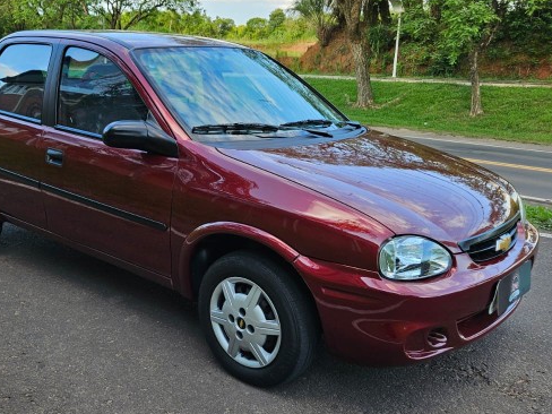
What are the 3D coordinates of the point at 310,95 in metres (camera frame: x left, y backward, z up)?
(-0.24, -4.22, 0.77)

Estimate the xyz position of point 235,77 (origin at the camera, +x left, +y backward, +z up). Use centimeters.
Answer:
(26, -380, 82)

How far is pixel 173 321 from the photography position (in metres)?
3.70

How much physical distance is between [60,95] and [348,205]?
215 centimetres

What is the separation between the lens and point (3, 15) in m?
36.3

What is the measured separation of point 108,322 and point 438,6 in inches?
793

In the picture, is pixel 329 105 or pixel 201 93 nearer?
pixel 201 93

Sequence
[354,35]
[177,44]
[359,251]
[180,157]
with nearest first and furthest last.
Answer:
[359,251], [180,157], [177,44], [354,35]

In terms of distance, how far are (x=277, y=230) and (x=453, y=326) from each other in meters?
0.88

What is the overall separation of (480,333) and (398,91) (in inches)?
920

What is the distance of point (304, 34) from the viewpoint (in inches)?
1515

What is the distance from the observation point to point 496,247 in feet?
9.83

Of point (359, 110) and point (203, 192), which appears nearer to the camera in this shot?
point (203, 192)

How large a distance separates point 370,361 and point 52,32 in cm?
304

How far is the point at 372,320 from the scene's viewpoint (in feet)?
8.69

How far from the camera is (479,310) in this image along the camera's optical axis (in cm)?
285

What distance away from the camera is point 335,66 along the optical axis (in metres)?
34.7

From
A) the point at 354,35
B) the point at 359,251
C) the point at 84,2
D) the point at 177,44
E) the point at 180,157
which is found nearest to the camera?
the point at 359,251

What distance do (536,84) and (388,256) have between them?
24.4 meters

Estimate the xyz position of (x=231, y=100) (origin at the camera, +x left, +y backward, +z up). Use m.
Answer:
(0.27, -3.59, 0.64)

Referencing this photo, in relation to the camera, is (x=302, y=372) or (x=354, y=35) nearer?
(x=302, y=372)

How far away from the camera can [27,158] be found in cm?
392

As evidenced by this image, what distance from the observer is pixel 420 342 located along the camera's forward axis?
8.87ft
